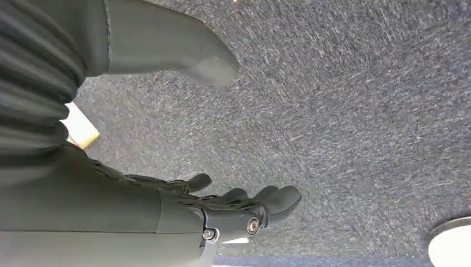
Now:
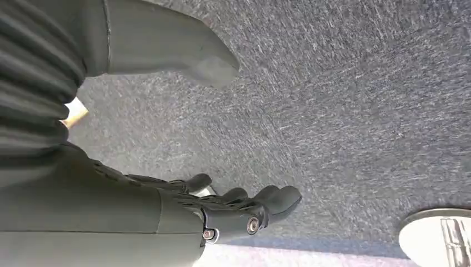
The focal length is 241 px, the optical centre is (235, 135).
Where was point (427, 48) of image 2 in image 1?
[438, 46]
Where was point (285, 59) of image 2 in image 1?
[293, 68]
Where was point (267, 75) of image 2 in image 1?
[275, 86]
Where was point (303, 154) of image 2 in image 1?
[317, 164]
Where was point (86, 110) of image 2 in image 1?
[98, 133]
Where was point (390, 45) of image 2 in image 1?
[399, 47]
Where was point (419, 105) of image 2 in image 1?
[436, 106]
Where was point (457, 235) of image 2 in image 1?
out of view
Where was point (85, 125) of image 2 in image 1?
[97, 147]
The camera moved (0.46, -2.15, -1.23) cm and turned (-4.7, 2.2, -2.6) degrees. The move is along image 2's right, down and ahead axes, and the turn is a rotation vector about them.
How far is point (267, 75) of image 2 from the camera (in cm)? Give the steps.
Same point in image 1: (275, 86)
Lens distortion: small
Corrected for the turn = (275, 86) rotated by (4.7, -2.2, 2.6) degrees = (269, 67)
Shift in y = 67 - 75 = -8 px, too small to triangulate
Depth: about 74.5 cm
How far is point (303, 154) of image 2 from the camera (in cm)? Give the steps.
Same point in image 1: (317, 164)
Lens distortion: small
Corrected for the turn = (317, 164) rotated by (4.7, -2.2, 2.6) degrees = (305, 147)
Shift in y = 147 - 154 = -7 px, too small to triangulate
Depth: about 86.6 cm
